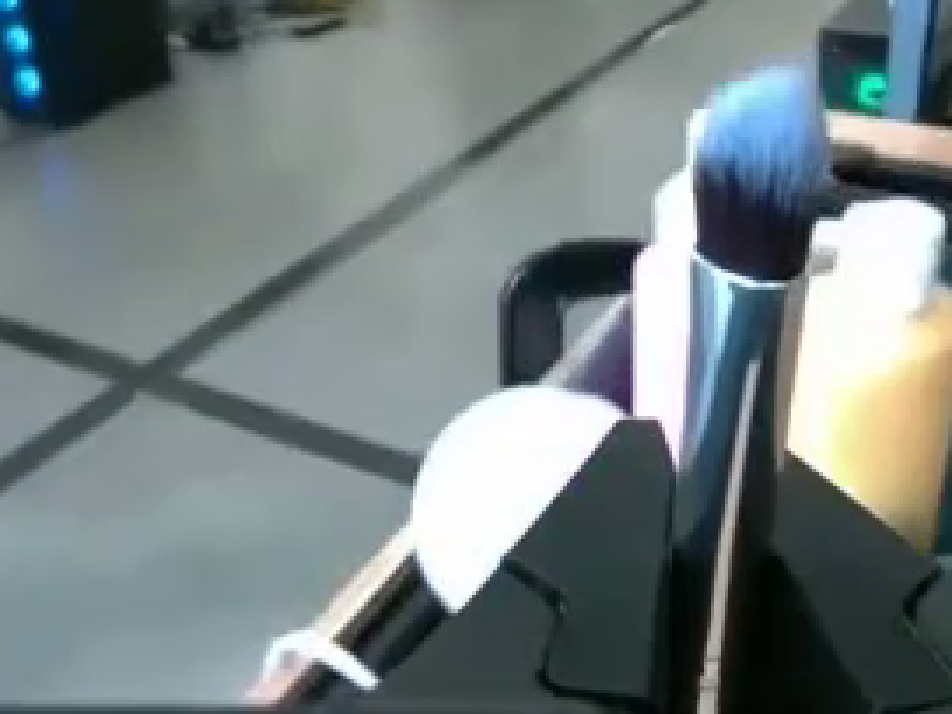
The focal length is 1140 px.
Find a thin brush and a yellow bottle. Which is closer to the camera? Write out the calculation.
Thin brush: at (764, 145), depth ≈ 7.2 cm
Yellow bottle: at (887, 320), depth ≈ 31.0 cm
Compare the depths: 7.2 < 31.0
Closer to the camera: thin brush
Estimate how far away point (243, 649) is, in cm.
149.3
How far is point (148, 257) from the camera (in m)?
2.51
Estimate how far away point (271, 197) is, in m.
2.78
